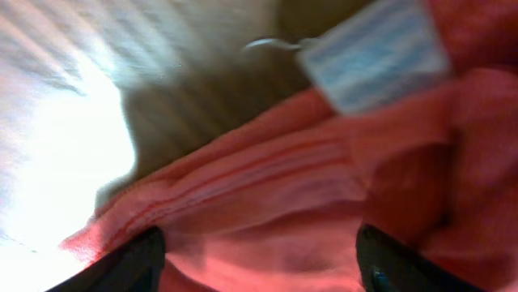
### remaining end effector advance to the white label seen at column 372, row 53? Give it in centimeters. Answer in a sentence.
Counting only the direction the gripper points, the white label seen at column 372, row 53 is ahead of the jaw tips by 1.2 cm.

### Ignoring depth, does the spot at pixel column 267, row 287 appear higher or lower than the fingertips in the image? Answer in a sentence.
In the image, the spot at pixel column 267, row 287 appears lower than the fingertips.

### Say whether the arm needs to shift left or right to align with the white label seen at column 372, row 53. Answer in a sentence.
Horizontally, the white label seen at column 372, row 53 is offset from the gripper to the right.

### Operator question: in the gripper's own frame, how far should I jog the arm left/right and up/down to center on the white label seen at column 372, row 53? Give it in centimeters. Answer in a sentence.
Aligning the claw with the white label seen at column 372, row 53 in the gripper's own frame takes 3.4 cm right and 6.3 cm up.

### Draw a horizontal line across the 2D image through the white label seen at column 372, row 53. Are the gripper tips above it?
No.

